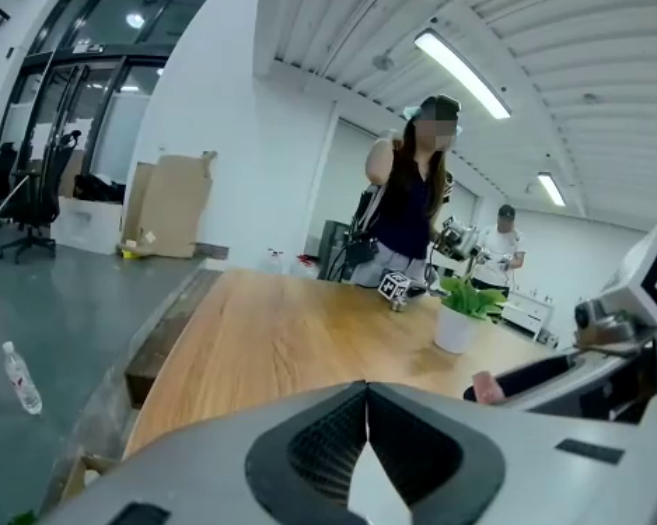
<question>Please report the distance between the lens and the spot at pixel <268, 101>. Answer in a sentence.</question>
<answer>From where the picture was taken, the spot at pixel <268, 101> is about 2.42m away.</answer>
<question>The spot at pixel <208, 221> is how far from the camera? Answer in a sentence.</question>
<answer>The z-distance from the camera to the spot at pixel <208, 221> is 2.53m.</answer>
<question>Work out which of the spot at pixel <196, 133> and the spot at pixel <371, 123> is closer to the camera. Answer in a sentence.</question>
<answer>Comparing how far the spot at pixel <196, 133> and the spot at pixel <371, 123> are from the camera, the nearer is the spot at pixel <196, 133>.</answer>
<question>How much distance separates the camera from the spot at pixel <209, 196>? Answer in a sentence.</question>
<answer>The camera is separated from the spot at pixel <209, 196> by 2.44m.</answer>
